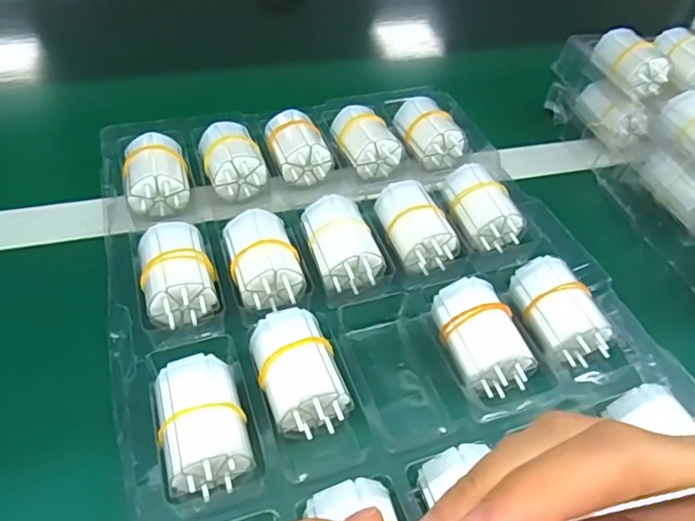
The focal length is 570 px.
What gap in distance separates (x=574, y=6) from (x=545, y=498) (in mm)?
1828

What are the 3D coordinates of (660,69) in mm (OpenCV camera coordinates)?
(242, -147, 440)

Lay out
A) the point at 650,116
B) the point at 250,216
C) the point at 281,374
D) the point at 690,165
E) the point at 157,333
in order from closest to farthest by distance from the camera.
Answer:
1. the point at 281,374
2. the point at 157,333
3. the point at 250,216
4. the point at 690,165
5. the point at 650,116

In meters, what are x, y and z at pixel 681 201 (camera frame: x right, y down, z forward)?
(0.234, -0.042, 0.399)

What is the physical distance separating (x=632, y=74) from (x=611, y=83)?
0.081ft

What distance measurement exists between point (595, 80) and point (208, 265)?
0.355 meters

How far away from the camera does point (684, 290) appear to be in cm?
38.1

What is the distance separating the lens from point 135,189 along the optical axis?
1.219 ft

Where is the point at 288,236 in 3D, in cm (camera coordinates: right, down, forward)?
(-3.7, -1.5, 35.7)

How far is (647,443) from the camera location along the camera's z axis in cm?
12.5

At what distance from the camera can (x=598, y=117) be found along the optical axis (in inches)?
18.58

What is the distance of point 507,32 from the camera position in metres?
2.062

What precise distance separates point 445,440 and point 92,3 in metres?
1.641

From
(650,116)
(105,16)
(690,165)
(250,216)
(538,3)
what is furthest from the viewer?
(538,3)

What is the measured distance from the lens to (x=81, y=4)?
5.089 feet

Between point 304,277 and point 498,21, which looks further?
point 498,21

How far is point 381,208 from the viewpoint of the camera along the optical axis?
383mm

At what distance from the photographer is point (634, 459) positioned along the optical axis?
12.3cm

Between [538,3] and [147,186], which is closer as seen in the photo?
[147,186]

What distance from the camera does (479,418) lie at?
305mm

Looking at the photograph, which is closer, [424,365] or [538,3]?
[424,365]

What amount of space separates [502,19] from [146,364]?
2.064m

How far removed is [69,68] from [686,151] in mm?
1705
